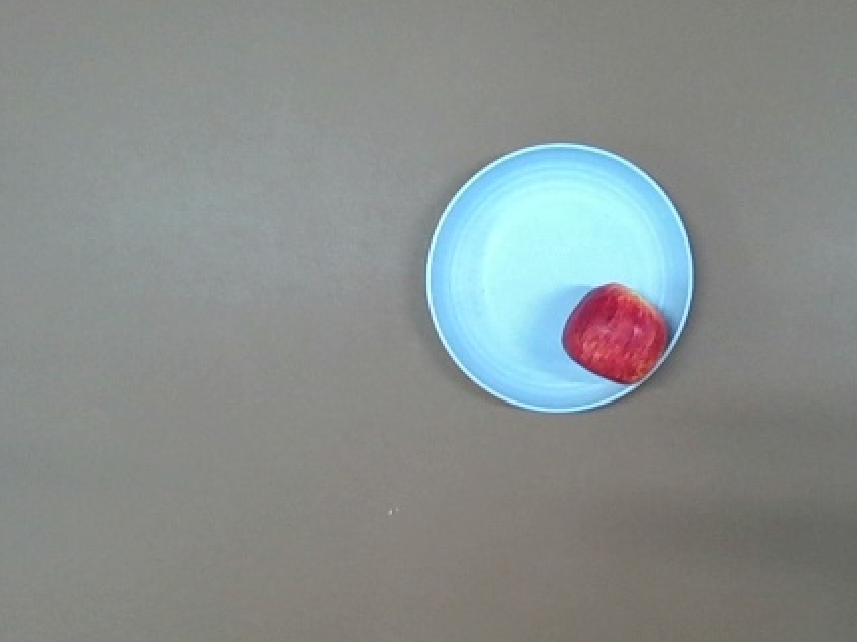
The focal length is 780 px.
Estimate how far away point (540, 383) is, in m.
0.607
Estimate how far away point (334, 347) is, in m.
0.619
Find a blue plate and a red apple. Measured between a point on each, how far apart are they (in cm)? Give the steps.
Blue plate: pixel (558, 222), depth ≈ 59.4 cm
Red apple: pixel (616, 333), depth ≈ 56.0 cm
Gap in the image plane ≈ 9.6 cm
Depth gap = 59.4 - 56.0 = 3.4 cm
Total distance = √(gap in the image plane² + depth gap²) = √(9.6² + 3.4²) = 10.2 cm
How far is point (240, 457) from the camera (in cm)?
63.4
